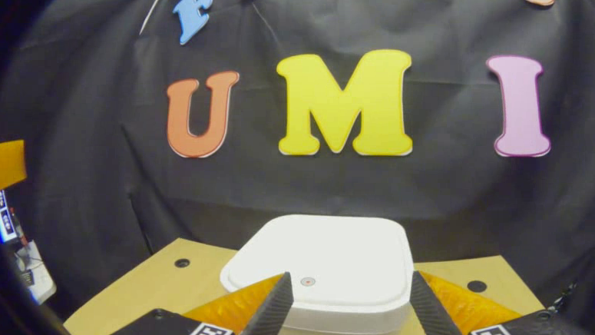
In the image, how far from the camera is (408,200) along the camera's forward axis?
55.5 cm

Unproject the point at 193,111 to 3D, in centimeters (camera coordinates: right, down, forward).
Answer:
(-35.6, -20.8, 75.0)

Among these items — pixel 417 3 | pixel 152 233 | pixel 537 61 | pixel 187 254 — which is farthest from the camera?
pixel 152 233

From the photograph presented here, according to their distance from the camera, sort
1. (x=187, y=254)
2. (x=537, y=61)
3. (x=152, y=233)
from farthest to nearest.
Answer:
(x=152, y=233)
(x=187, y=254)
(x=537, y=61)

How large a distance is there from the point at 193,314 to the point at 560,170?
0.786 m

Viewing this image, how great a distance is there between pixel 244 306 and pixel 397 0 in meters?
0.779

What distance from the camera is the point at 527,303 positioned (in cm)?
28.6

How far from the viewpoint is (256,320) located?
0.298 feet

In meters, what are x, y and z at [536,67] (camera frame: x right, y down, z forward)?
(0.576, -0.309, 0.346)

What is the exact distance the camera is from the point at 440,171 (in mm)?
517

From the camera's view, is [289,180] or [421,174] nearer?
[421,174]

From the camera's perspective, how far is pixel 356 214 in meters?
0.607

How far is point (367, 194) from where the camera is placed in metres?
0.592

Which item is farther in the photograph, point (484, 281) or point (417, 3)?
point (417, 3)

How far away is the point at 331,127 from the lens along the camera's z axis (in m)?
0.600

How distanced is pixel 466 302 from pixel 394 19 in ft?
2.292

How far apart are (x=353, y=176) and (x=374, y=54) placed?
13.96 inches

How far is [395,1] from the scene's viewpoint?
1.632 ft

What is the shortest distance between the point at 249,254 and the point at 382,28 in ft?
2.120

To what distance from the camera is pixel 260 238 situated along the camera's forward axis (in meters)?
0.321

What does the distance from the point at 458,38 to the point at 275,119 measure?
21.70 inches

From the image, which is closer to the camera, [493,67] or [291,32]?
[493,67]

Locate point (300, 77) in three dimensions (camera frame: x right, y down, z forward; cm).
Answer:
(-0.2, -26.4, 61.0)
